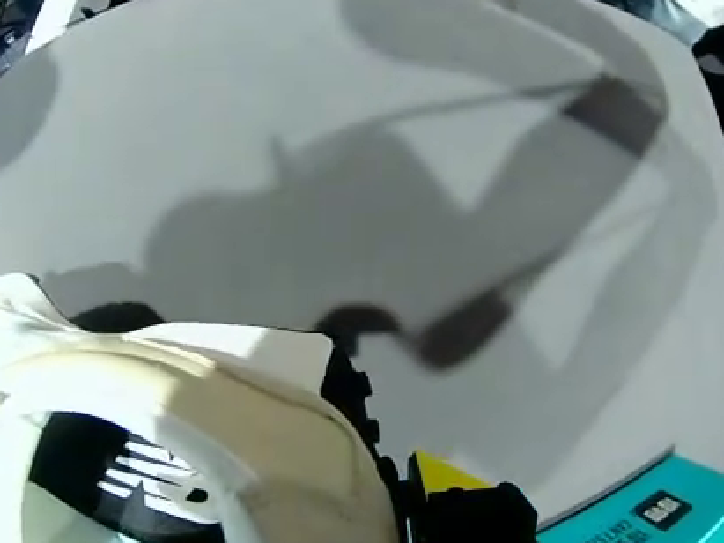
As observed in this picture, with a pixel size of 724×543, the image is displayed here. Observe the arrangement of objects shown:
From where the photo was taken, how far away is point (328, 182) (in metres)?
0.272

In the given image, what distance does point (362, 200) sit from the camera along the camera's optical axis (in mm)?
275

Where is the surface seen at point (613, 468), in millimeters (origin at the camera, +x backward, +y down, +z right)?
(-298, 210, 276)

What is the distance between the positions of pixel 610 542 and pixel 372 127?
1.423 ft

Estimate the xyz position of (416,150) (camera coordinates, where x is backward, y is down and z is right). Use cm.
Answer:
(-28.4, -9.7, 4.1)

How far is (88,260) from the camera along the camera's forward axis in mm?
240

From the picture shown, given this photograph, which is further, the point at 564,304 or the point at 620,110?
the point at 620,110

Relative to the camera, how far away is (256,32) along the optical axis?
27.1 centimetres

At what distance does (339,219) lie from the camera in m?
0.272

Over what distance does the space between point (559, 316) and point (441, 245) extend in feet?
0.418

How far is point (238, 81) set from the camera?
0.873ft

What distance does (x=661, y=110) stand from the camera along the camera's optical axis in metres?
0.342

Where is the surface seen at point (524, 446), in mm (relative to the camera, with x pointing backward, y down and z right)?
(-283, 154, 143)

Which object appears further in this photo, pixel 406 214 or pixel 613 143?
pixel 613 143

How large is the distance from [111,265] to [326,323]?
178mm

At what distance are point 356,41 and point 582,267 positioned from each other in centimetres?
28.7

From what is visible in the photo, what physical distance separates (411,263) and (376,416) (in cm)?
11.9

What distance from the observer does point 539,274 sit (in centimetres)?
29.4

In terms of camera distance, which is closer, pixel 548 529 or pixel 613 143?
pixel 548 529

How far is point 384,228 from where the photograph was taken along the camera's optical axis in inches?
10.88

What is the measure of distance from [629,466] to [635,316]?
0.589 ft
